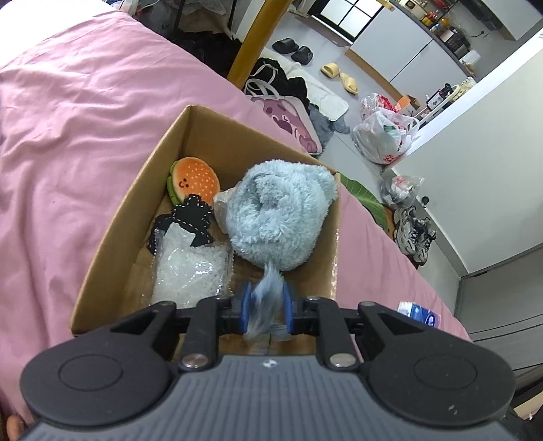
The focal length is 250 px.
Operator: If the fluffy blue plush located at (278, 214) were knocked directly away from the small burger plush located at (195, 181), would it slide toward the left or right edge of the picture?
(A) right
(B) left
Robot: (A) right
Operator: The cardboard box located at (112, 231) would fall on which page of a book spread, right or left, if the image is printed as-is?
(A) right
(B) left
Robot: (B) left
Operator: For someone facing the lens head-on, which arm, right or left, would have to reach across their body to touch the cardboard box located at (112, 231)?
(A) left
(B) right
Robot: (A) left
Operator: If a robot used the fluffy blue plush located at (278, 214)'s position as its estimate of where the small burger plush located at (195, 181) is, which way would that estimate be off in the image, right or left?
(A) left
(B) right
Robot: (B) right
